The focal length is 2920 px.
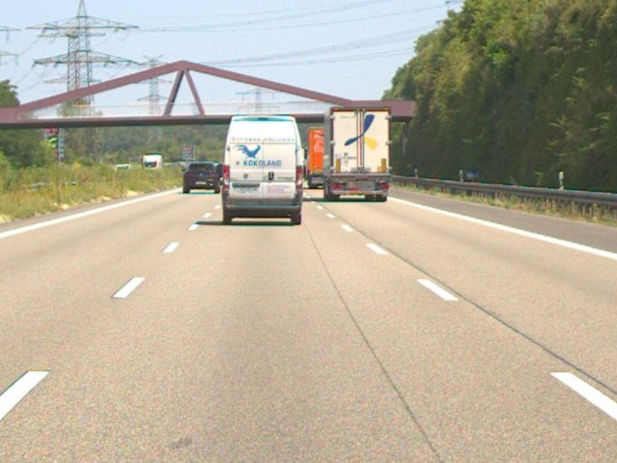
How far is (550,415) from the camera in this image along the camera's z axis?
17937 mm

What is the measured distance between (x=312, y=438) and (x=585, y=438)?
152 centimetres

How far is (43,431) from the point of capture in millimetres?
16691

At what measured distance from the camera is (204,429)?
16.9 metres

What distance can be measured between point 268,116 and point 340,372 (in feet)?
169

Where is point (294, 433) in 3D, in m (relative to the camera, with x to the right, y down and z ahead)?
(-0.08, 1.14, 16.64)

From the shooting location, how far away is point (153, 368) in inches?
856

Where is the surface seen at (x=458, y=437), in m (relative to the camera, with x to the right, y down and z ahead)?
(0.84, 1.15, 16.35)

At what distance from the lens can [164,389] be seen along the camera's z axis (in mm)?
19898

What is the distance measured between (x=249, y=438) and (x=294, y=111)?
56309 millimetres

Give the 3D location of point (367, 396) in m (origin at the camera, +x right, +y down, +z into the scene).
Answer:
(0.39, 1.08, 19.34)

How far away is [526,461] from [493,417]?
2.64 meters

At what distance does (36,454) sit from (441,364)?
7.41m

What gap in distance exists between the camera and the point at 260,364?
22.2 meters

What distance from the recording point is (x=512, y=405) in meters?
18.5

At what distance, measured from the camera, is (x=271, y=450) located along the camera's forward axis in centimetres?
1568

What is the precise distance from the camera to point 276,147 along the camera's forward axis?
72.4 metres
